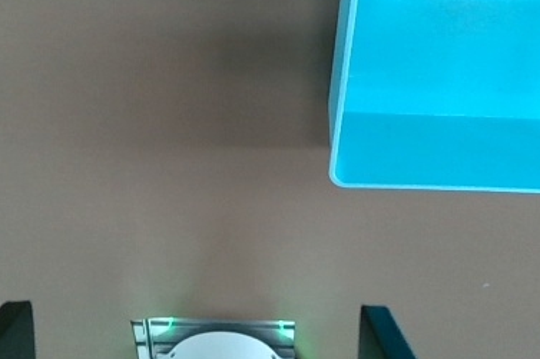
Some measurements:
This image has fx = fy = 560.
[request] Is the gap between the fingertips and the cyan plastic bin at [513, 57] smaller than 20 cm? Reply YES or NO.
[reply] NO
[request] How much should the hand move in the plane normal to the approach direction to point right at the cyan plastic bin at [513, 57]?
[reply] 25.1 cm right and 7.5 cm up
